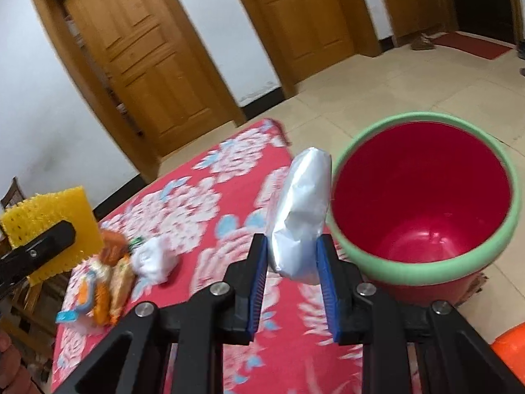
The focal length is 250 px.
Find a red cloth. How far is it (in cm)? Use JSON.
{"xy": [293, 378], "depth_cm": 14.9}
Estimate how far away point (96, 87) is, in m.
1.439
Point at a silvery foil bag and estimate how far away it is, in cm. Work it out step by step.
Pixel: (295, 223)
Edges: (289, 278), (306, 149)
Size in the image = √((306 − 289)² + (278 − 149)²) = 130 px
Actual size ≈ 6.7 cm
Depth = focal length × actual size / size in the image = 250 × 6.7 / 130 = 12.9 cm
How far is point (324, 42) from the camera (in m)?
2.022
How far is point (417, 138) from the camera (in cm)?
34.0
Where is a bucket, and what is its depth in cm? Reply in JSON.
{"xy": [424, 210], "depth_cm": 42.6}
